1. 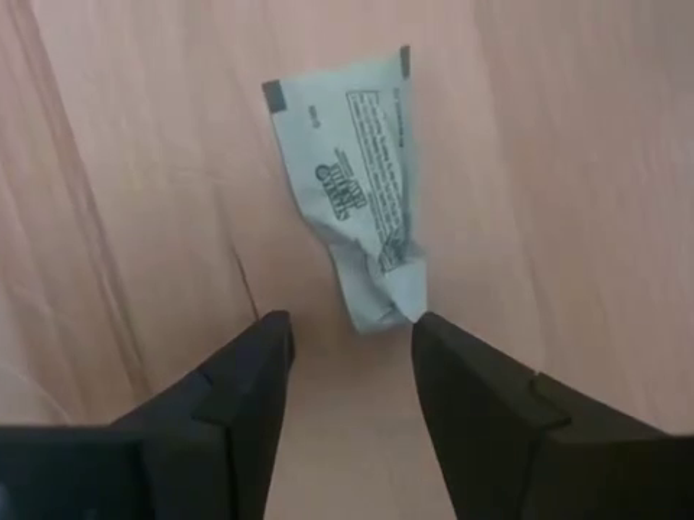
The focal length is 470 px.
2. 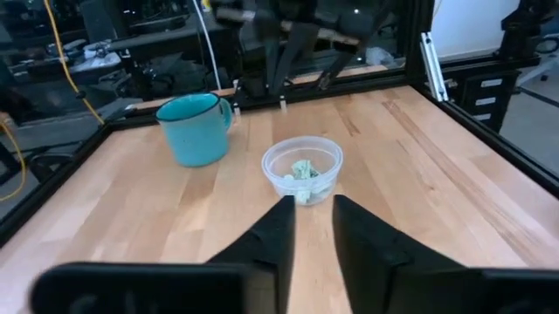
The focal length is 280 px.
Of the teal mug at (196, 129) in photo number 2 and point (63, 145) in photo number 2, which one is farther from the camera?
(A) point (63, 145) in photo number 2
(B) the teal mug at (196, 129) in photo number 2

(A)

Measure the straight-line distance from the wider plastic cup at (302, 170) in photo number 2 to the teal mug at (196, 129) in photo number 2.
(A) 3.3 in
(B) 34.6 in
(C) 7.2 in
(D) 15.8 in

(C)

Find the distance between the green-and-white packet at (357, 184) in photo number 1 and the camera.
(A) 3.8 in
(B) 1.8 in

(A)

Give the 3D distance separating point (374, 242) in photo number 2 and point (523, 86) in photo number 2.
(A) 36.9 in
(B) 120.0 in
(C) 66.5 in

(B)

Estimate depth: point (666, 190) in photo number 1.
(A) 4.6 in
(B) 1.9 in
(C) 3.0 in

(A)

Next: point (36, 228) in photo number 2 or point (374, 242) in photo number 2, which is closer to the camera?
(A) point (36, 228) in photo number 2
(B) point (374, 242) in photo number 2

(B)

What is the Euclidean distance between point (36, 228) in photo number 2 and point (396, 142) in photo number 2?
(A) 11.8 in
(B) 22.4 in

(B)

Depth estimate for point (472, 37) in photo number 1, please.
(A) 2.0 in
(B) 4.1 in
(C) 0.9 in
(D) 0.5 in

(B)

